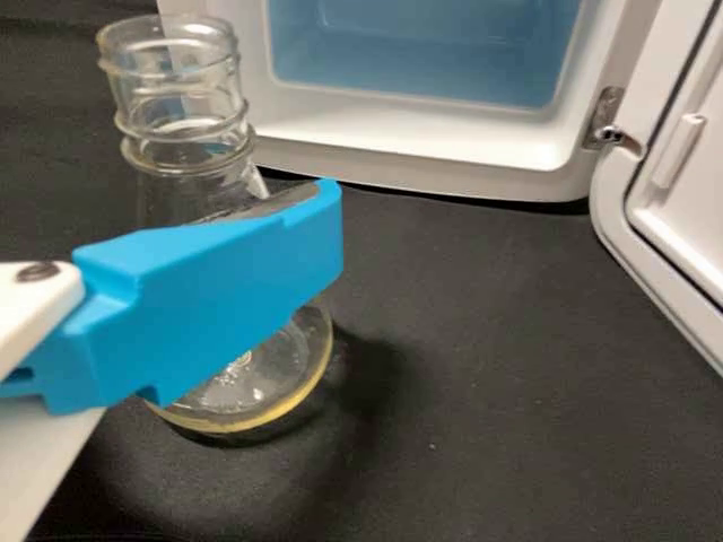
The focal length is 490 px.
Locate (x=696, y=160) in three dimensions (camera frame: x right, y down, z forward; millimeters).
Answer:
(148, -48, 216)

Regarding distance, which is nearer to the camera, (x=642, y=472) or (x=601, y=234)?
(x=642, y=472)

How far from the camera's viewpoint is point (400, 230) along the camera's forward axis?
28.8cm

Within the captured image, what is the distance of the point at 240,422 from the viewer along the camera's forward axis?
0.572 ft

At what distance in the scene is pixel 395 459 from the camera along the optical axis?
0.187 meters

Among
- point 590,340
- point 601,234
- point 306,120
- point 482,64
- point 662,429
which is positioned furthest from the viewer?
point 482,64

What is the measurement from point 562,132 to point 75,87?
1.283 ft

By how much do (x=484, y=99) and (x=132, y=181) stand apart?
24.8cm

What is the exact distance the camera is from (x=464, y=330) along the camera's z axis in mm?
234

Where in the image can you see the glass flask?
[182,101]

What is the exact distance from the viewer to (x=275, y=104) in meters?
0.344

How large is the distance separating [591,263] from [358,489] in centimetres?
17.6

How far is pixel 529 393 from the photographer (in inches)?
8.24

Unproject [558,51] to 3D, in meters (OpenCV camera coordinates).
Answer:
(0.140, -0.153, 0.345)

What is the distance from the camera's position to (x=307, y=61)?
1.305 feet

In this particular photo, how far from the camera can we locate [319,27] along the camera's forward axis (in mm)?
442

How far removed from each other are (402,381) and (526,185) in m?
0.155

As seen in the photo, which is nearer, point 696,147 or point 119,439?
point 119,439
